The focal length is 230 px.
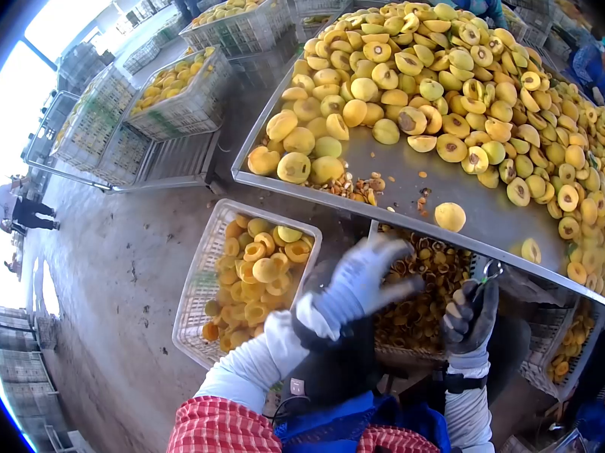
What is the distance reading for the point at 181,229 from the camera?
104.1cm

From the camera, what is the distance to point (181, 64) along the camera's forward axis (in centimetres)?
82.4

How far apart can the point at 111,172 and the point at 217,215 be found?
2.678ft

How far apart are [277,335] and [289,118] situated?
442mm

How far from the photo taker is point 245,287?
0.632 meters

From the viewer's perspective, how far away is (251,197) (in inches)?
38.70

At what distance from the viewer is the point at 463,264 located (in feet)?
1.908

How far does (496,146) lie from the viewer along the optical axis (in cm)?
37.5

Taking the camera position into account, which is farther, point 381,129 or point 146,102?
point 146,102

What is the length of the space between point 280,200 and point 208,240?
34.8 cm

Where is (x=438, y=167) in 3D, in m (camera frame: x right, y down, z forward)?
(0.314, -0.142, 0.461)

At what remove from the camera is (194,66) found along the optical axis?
2.436 ft

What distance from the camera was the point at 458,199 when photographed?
1.397ft

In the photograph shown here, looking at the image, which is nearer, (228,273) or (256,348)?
(256,348)

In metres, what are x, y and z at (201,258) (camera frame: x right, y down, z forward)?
(-0.327, 0.100, 0.696)

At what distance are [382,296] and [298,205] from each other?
2.220 ft

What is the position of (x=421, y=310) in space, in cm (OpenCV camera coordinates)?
(34.4, 24.4, 57.7)

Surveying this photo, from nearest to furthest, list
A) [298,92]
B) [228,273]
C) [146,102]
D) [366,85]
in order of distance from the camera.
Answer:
[366,85], [298,92], [228,273], [146,102]

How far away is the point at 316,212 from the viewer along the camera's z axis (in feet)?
3.037

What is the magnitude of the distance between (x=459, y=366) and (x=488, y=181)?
407 millimetres

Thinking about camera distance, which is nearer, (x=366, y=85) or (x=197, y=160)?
(x=366, y=85)

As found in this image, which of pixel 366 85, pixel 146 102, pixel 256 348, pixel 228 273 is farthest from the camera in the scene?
pixel 146 102

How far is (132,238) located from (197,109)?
36.09 inches
